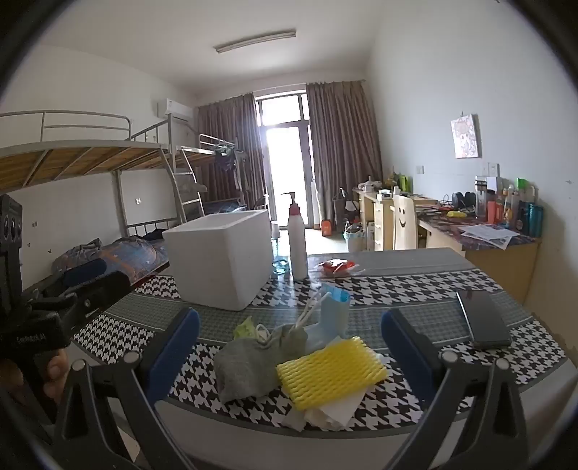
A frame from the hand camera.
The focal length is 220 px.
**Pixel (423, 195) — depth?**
about 196.6 centimeters

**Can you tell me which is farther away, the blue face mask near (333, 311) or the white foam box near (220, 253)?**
the white foam box

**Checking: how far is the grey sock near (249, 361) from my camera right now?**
about 21.8 centimeters

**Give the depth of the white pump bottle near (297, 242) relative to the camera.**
about 48.5 centimeters

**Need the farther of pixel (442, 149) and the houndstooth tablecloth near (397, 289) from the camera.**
pixel (442, 149)

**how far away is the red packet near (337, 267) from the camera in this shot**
about 49.9 centimeters

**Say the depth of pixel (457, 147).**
about 116.9 centimeters

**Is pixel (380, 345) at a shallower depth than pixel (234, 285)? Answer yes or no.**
yes

